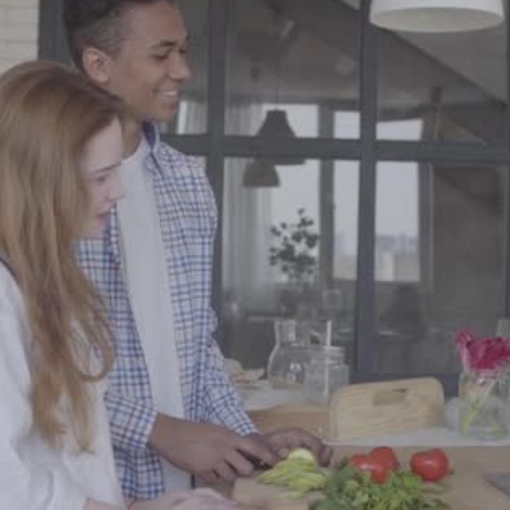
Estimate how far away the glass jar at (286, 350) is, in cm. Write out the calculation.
Edge pixels: (290, 319), (284, 388)
True span ≈ 18.0 cm
Span in the image = √((290 - 284)² + (388 - 319)²) = 69 px
Focal length ≈ 1250 px
Depth = focal length · true span / span in the image = 1250 · 18.0 / 69 = 326.1 cm
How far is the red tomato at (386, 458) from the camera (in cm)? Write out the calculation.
Edge pixels: (371, 449), (398, 468)
True span ≈ 5.4 cm
Span in the image = √((398 - 371)² + (468 - 449)²) = 33 px
Depth = focal length · true span / span in the image = 1250 · 5.4 / 33 = 204.5 cm
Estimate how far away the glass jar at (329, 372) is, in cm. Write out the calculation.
Edge pixels: (325, 346), (325, 404)
True span ≈ 14.3 cm
Span in the image = 404 - 346 = 58 px
Depth = focal length · true span / span in the image = 1250 · 14.3 / 58 = 308.2 cm
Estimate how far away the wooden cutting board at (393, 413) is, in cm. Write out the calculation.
Edge pixels: (328, 416), (444, 399)
True span ≈ 25.5 cm
Span in the image = √((444 - 328)² + (416 - 399)²) = 117 px
Depth = focal length · true span / span in the image = 1250 · 25.5 / 117 = 272.4 cm
